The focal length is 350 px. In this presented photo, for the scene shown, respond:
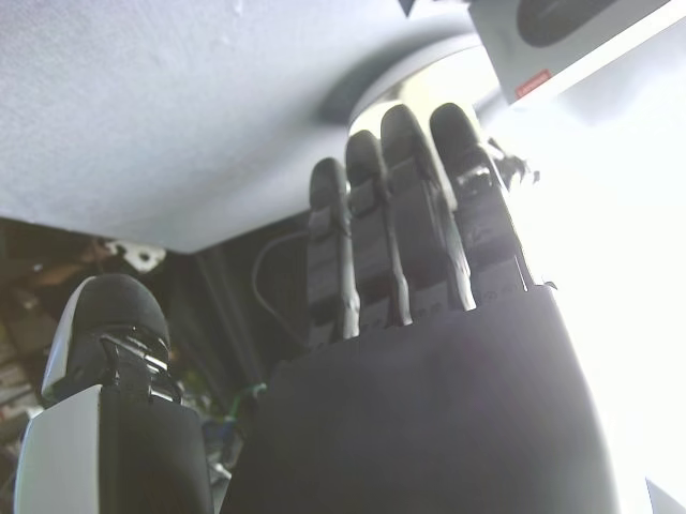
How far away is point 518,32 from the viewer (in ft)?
0.60
